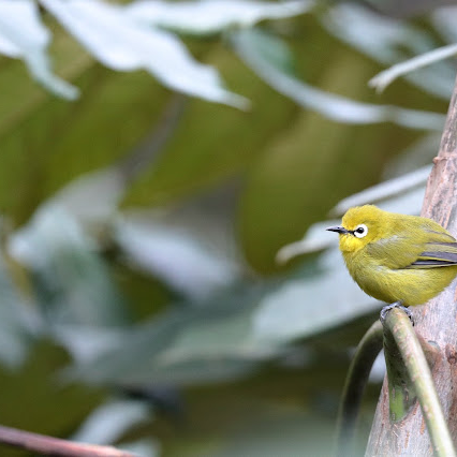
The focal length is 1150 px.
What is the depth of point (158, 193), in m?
1.23
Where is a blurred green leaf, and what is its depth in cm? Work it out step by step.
Position in the image: (323, 99)
Endpoints: (233, 41), (439, 129)
Apparent span = √((439 − 233)² + (129 − 41)²) = 224 px
Physical span ≈ 20.4 cm
Depth = focal length × physical span / apparent span = 1150 × 20.4 / 224 = 104.7 cm
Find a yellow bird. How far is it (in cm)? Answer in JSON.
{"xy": [400, 254], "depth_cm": 71.2}
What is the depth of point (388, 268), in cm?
71.6
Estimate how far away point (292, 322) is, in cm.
91.2
